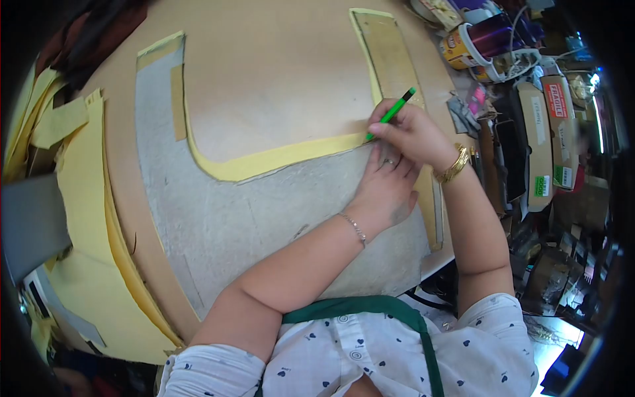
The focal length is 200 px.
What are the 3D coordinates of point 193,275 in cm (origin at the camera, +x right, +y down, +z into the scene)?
(-18.3, 10.9, 25.1)

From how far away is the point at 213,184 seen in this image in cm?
23.6

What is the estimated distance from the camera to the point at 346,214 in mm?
249

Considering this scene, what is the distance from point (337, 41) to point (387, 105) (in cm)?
14.2

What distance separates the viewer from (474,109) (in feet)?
0.99

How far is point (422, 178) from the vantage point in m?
0.31

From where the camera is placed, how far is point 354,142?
0.27 meters

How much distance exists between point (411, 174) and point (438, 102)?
169 millimetres

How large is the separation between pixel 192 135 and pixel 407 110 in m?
0.27

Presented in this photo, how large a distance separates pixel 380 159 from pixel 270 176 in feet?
0.51

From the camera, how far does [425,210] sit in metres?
0.32

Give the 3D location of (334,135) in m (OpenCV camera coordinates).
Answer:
(0.026, -0.091, 0.266)

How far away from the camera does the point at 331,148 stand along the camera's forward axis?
263 millimetres

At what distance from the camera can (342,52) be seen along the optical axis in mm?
245

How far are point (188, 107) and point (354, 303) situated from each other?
1.106ft

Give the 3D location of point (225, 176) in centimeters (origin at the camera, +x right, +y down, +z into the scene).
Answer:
(-11.5, -3.4, 24.2)

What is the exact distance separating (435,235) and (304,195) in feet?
0.83

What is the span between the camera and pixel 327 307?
0.23 meters
